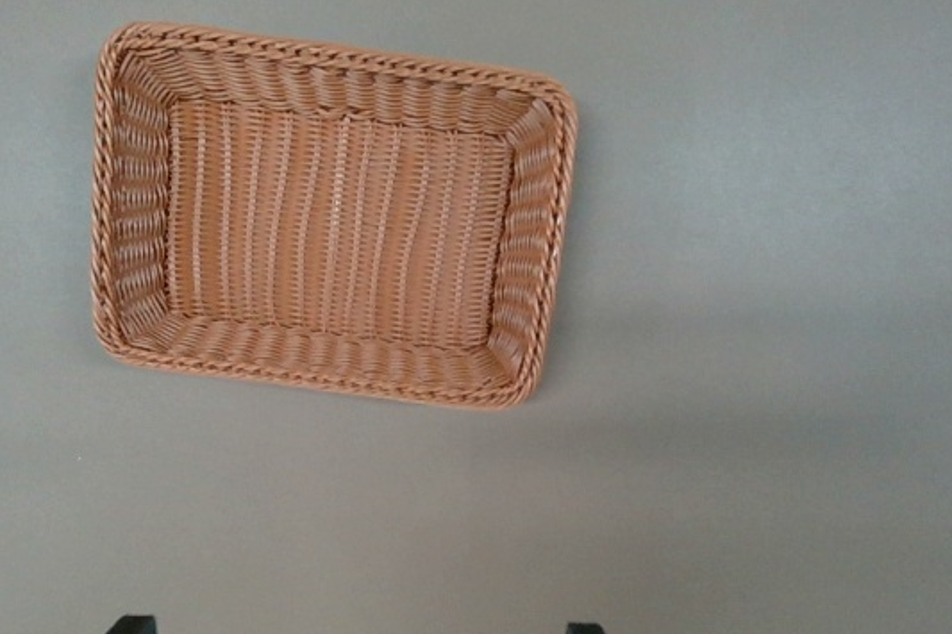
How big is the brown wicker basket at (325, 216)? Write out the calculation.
Physical size ≈ 34.3 cm
Edge pixels: (96, 187), (560, 245)
Apparent size = √((560 - 96)² + (245 - 187)²) = 468 px
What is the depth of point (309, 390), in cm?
59.6
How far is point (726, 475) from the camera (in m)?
0.609
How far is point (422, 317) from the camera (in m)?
0.579
